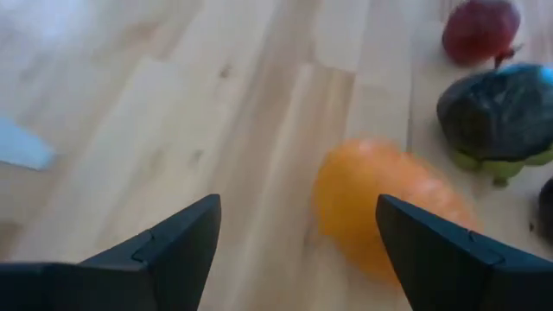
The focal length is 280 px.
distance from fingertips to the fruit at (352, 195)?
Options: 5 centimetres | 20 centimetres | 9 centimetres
5 centimetres
